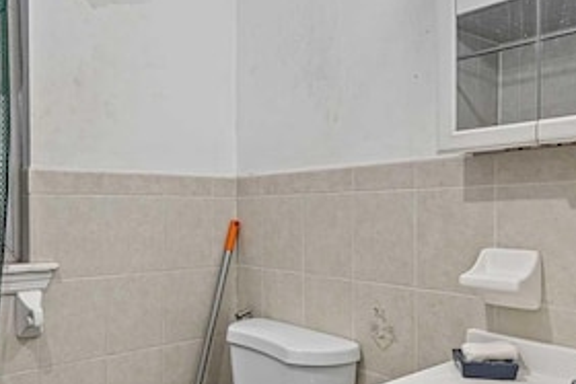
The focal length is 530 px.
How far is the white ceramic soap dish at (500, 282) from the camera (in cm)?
113.7
